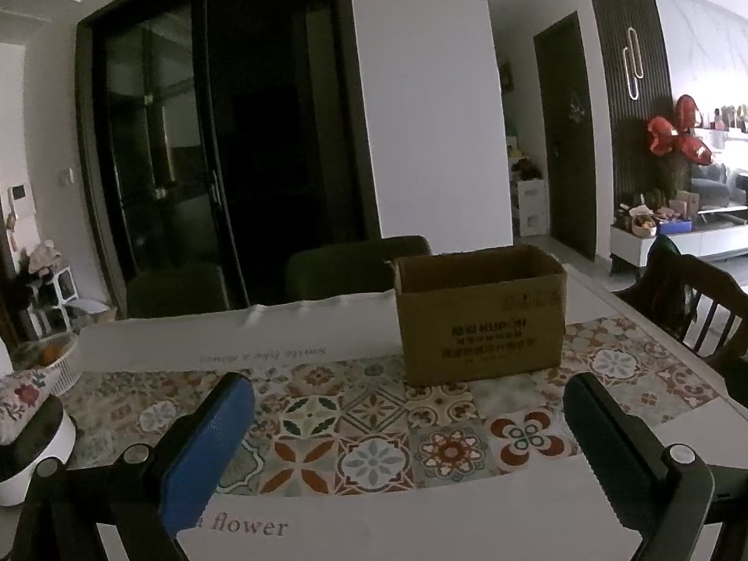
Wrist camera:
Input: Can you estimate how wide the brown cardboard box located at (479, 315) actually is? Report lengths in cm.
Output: 22.2 cm or so.
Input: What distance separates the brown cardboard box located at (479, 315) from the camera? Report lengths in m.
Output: Estimated at 0.476 m.
